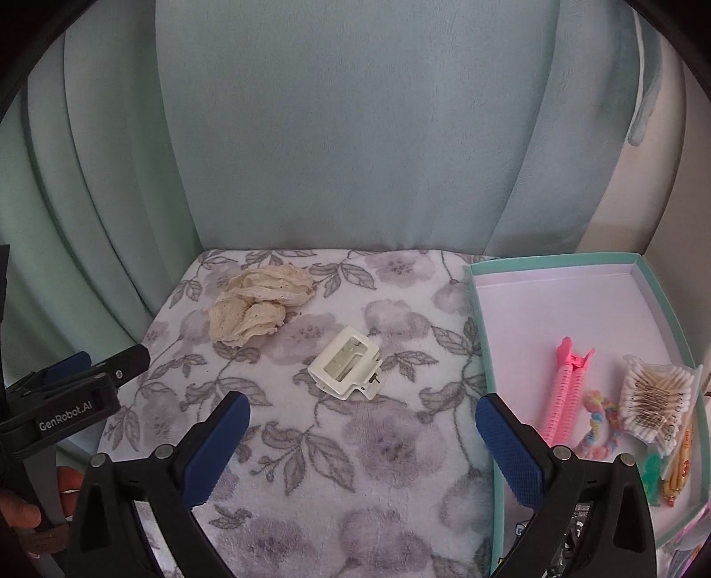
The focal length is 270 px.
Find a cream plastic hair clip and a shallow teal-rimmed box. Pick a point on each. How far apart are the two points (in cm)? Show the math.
Cream plastic hair clip: at (349, 364), depth ≈ 20.6 cm
Shallow teal-rimmed box: at (522, 263), depth ≈ 23.0 cm
Difference in the image plane ≈ 18.7 cm
Depth difference = 23.0 - 20.6 = 2.4 cm
Distance = sqrt(difference in the image plane^2 + depth difference^2) = sqrt(18.7^2 + 2.4^2) = 18.9 cm
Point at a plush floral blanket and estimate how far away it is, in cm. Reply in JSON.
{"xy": [329, 488], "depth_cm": 16.5}
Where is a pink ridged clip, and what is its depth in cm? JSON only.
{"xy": [561, 412], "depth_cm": 14.5}
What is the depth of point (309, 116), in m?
0.199
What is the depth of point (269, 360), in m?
0.242
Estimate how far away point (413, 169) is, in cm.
23.1
